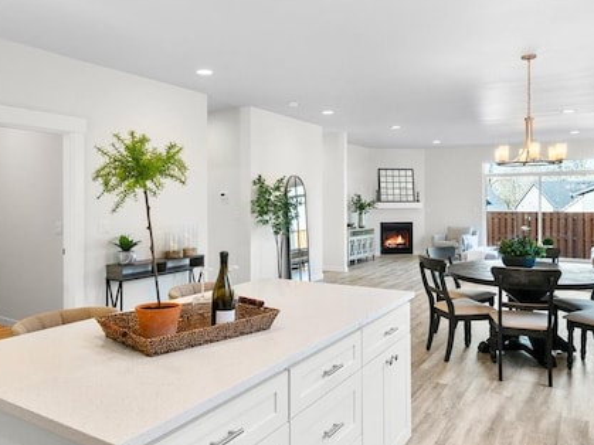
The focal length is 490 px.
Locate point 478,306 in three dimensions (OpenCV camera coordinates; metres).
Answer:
(1.51, 0.70, 4.22)

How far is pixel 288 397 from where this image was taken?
5.24ft

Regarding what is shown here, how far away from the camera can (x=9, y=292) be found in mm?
5232

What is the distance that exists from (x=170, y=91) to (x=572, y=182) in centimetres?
952

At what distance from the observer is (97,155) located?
4551 mm

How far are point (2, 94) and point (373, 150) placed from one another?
9.59 meters

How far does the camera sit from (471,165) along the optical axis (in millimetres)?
12091

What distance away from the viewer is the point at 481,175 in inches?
473

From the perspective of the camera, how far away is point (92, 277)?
458cm

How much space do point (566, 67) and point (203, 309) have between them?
4401 millimetres

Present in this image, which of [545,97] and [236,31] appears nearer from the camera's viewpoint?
[236,31]

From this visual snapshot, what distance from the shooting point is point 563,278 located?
13.3ft

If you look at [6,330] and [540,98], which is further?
[540,98]

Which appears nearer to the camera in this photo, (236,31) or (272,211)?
(236,31)

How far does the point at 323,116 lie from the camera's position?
7.44m

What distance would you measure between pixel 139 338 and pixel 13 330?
738 mm

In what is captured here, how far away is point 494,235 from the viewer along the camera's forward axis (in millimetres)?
12110

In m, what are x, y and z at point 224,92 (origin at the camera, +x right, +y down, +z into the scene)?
(-0.86, -1.53, 5.72)

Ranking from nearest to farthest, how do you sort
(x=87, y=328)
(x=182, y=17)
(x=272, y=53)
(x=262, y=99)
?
(x=87, y=328), (x=182, y=17), (x=272, y=53), (x=262, y=99)

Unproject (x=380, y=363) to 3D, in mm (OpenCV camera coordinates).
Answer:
(372, 631, 2266)

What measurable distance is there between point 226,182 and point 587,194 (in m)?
8.46

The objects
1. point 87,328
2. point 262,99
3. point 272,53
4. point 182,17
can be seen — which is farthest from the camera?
point 262,99

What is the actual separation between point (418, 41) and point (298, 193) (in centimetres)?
386
